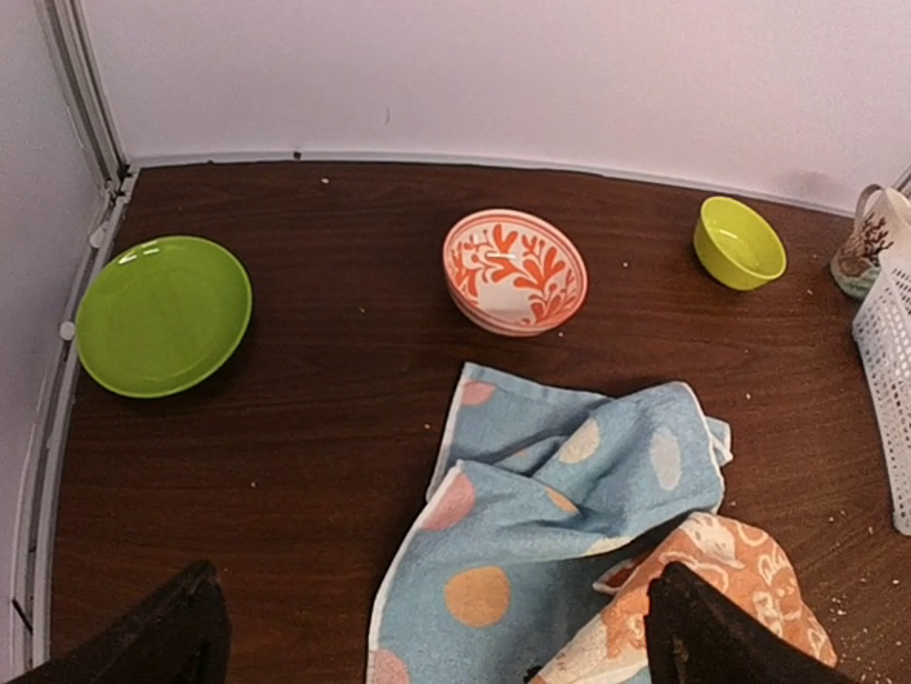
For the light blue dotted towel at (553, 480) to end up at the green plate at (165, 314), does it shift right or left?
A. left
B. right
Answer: A.
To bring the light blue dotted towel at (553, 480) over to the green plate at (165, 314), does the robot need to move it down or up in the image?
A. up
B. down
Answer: A.
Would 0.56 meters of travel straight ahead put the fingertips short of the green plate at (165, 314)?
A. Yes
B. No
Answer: B.
